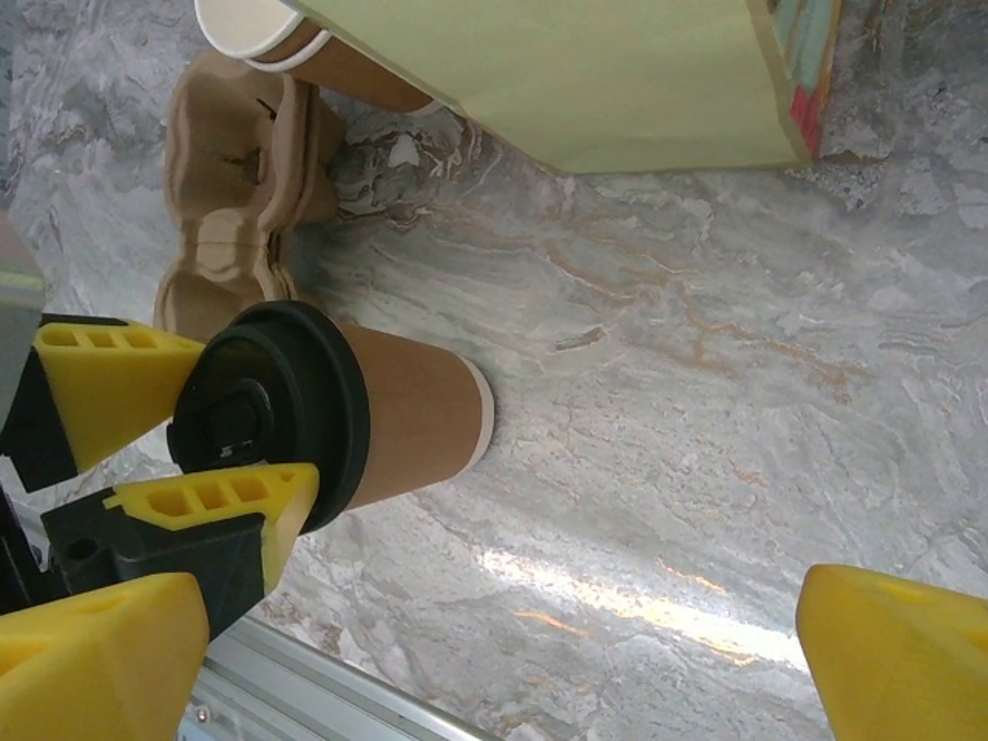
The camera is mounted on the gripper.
fingertips → the takeout coffee near (394, 408): 138 millimetres
